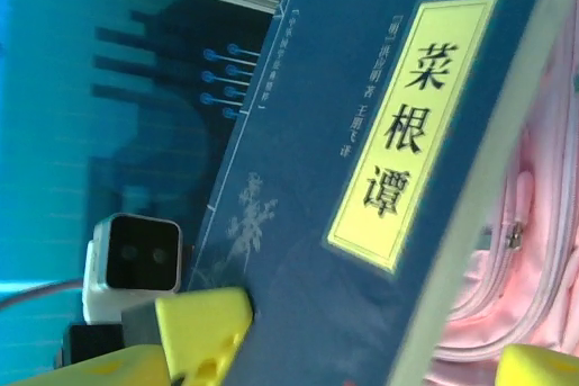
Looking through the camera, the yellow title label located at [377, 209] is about 14.3 centimetres away.
